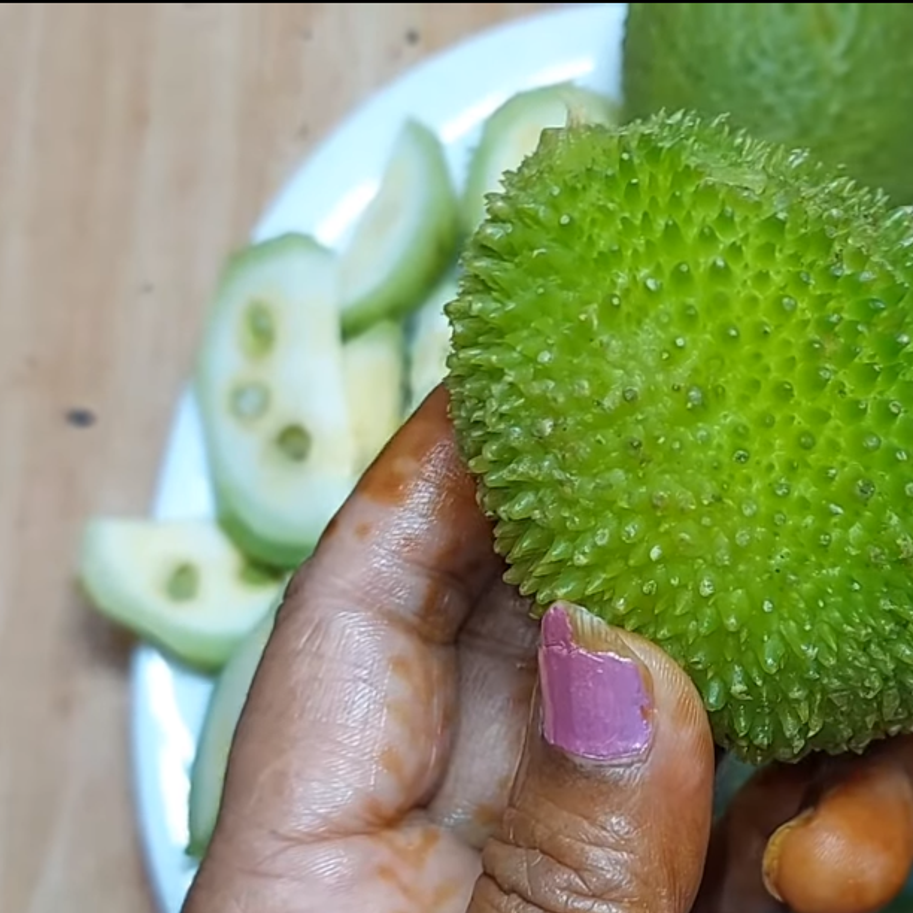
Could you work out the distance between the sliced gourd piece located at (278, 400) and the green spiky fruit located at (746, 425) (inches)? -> That's roughly 4.9 inches.
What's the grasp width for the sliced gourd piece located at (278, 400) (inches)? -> Close to 0.8 inches.
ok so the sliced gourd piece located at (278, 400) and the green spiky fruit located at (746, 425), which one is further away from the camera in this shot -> The sliced gourd piece is the more distant one.
